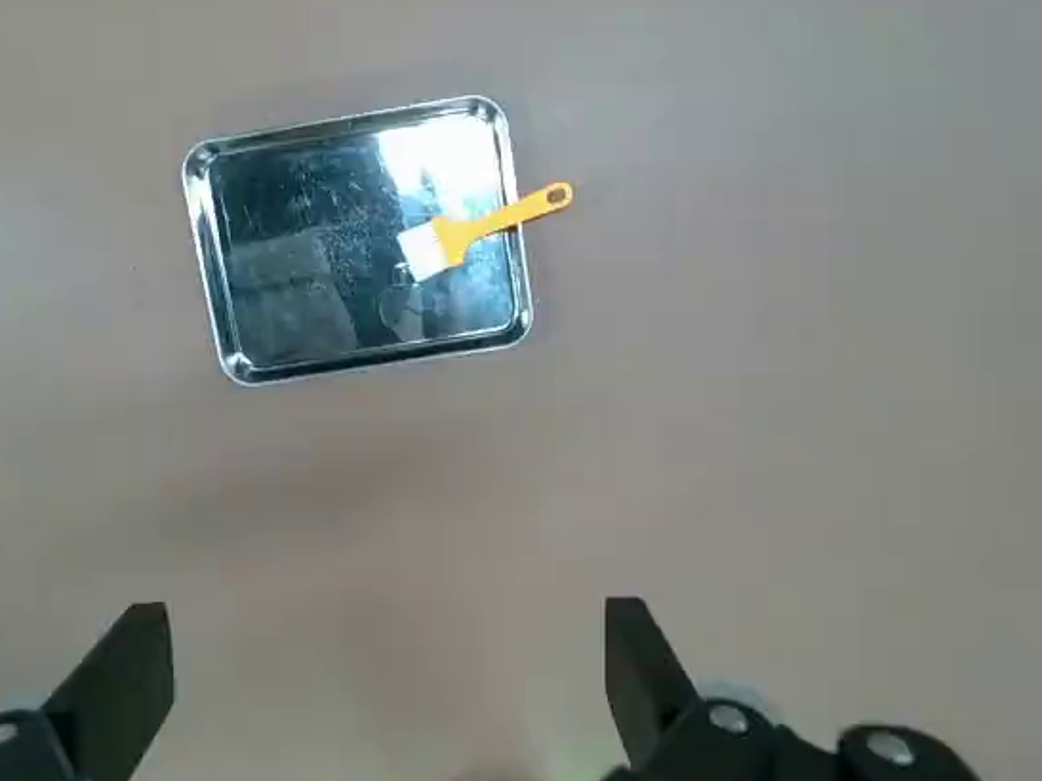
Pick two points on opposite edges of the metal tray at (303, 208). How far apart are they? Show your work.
True span ≈ 20.5 cm
Opposite edges: (339, 118), (378, 363)
Span in the image = √((378 − 339)² + (363 − 118)²) = 248 px
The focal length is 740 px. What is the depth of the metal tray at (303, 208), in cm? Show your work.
Distance from the camera = focal length × true span / span in the image = 740 × 20.5 / 248 = 61.2 cm
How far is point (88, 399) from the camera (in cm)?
64.7
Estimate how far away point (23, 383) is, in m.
0.646
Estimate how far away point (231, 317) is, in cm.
62.6
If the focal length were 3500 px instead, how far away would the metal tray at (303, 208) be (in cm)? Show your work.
Distance from the camera = focal length × true span / span in the image = 3500 × 20.5 / 248 = 289.3 cm
